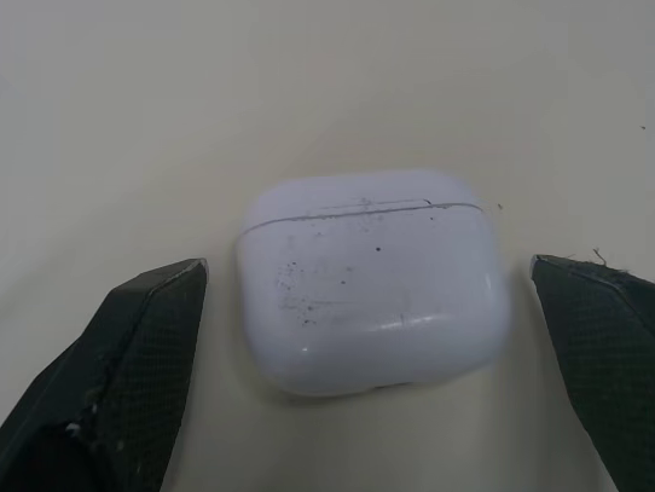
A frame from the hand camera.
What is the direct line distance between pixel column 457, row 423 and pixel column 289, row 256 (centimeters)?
About 4.6 cm.

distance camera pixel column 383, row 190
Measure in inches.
The depth is 3.5 in.

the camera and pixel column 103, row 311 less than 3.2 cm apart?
no

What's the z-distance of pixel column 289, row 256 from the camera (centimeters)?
It's 8.4 cm away.

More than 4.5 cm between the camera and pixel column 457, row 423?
yes

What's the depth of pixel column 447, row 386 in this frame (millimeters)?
Pixel column 447, row 386 sits about 95 mm away.

